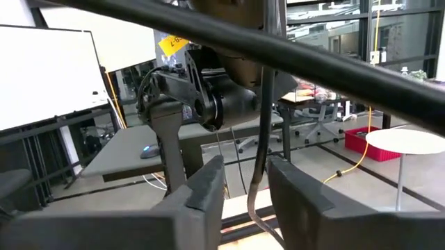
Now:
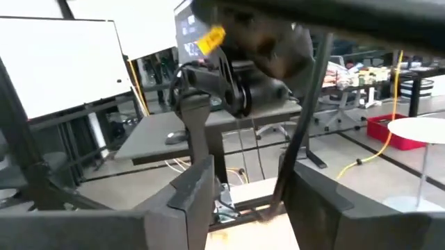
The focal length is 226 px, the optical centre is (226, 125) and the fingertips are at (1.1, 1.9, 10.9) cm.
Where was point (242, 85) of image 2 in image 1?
[213, 93]
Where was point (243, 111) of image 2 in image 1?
[213, 121]
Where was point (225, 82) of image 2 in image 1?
[194, 89]
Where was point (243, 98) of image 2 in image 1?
[213, 107]
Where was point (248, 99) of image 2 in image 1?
[219, 109]
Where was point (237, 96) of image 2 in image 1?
[207, 105]
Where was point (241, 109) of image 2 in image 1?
[212, 119]
